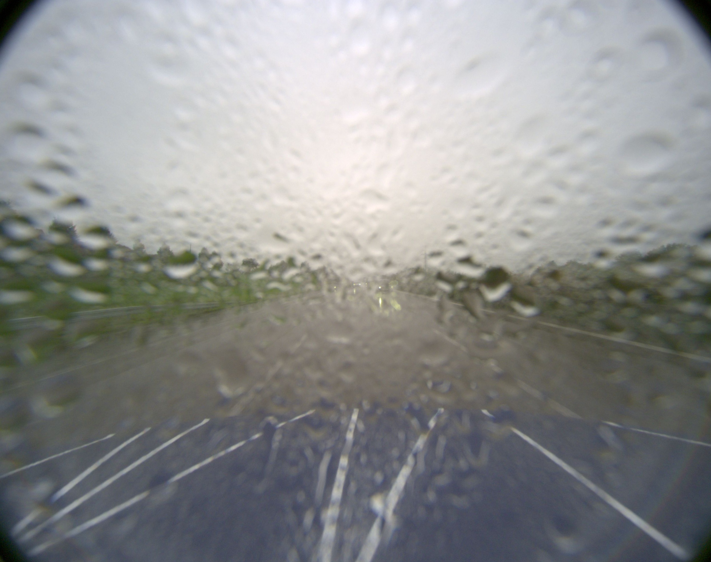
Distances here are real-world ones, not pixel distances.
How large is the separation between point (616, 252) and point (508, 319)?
12.3 feet

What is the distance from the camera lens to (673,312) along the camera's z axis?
5765mm

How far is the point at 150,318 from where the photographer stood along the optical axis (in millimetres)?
11261

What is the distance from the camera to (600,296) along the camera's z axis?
25.2ft

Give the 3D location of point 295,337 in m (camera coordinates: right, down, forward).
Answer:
(-1.86, 1.62, 7.56)

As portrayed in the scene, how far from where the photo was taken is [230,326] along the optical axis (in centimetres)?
994

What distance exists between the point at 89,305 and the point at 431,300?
68.5 ft

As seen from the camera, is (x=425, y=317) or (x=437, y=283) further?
(x=437, y=283)

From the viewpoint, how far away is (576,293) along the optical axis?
853 cm

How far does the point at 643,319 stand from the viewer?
629cm

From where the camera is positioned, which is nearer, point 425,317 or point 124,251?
point 425,317

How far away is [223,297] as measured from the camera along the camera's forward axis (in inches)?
1016

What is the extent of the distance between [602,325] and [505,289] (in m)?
5.76

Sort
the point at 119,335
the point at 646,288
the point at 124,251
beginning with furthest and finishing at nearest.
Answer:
the point at 124,251 → the point at 119,335 → the point at 646,288

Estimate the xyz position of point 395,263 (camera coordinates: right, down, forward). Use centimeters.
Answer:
(45, -24, 293)

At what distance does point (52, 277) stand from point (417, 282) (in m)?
38.4

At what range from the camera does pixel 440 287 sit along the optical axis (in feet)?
74.2

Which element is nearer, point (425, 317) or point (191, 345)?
point (191, 345)

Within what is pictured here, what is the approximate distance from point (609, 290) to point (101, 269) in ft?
158

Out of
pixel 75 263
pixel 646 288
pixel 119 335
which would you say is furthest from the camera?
pixel 75 263

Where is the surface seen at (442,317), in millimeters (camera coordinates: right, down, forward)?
(3614, 1405, 10498)

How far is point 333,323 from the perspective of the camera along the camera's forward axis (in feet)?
30.7

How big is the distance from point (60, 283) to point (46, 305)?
18.4 m
